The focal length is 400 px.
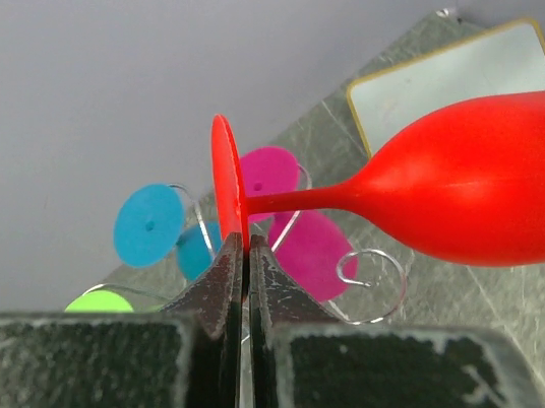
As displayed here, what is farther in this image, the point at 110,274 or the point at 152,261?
the point at 110,274

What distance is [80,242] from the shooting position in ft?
2.12

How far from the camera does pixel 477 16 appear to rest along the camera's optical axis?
0.84 meters

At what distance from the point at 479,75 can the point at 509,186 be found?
1.788 ft

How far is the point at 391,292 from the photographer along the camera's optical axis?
58.8 centimetres

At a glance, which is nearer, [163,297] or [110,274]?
[163,297]

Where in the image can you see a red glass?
[477,191]

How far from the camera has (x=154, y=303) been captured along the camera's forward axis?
2.214ft

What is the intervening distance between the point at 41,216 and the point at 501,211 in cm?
59.7

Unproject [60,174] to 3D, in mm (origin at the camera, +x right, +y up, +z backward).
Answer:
(-303, 43, -549)

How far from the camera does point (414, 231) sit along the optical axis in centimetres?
16.5

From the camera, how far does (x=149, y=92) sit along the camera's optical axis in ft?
1.85

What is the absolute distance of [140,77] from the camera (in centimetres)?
54.1

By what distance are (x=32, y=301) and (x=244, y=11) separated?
1.925 feet

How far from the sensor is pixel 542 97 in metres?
0.17

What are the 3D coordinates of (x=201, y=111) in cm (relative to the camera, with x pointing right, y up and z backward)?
(-11.6, 15.2, -64.3)

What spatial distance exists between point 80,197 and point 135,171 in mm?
92
